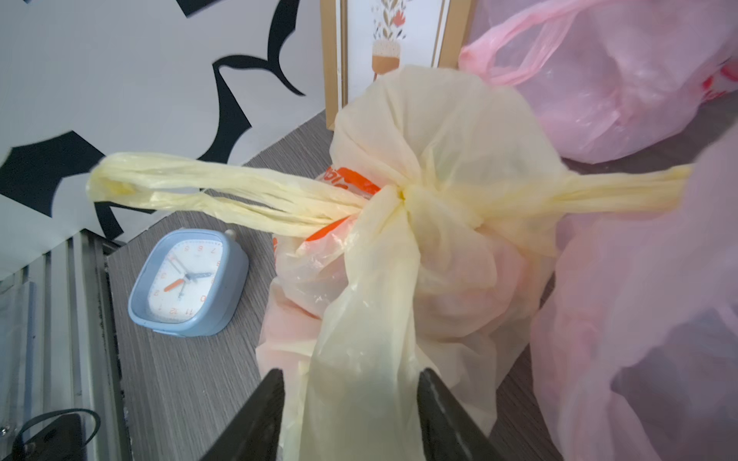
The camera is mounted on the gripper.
What two moves in the plane perpendicular to the gripper's axis would put the TCP in line with the bag located at <631, 82>? Answer in a sentence. Answer: Lining the jaws up with the bag located at <631, 82> requires a translation of 17.0 centimeters to the right and 9.4 centimeters up.
how far forward must the claw go to be level with the bag located at <631, 82>
Answer in a sentence. Answer: The approach-axis offset between the TCP and the bag located at <631, 82> is 12.3 centimeters.
